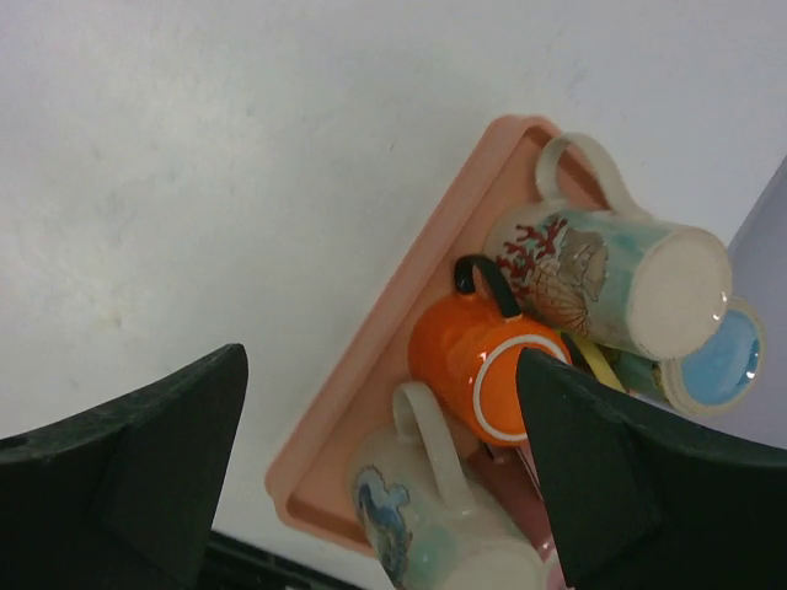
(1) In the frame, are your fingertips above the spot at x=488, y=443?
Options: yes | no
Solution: yes
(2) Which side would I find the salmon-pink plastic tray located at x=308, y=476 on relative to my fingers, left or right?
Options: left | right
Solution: left
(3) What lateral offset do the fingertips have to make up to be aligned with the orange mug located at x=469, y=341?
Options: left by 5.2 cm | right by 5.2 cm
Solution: right by 5.2 cm
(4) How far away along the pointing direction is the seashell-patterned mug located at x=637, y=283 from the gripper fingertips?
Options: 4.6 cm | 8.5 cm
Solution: 8.5 cm
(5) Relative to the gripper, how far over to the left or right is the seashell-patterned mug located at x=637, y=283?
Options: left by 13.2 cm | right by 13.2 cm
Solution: right by 13.2 cm
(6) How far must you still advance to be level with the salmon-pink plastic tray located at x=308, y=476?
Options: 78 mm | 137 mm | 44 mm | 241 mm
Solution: 44 mm
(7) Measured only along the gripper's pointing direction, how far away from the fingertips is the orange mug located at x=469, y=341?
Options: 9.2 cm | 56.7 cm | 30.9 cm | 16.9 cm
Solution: 9.2 cm
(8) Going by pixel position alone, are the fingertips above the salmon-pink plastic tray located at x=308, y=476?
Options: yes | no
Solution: yes
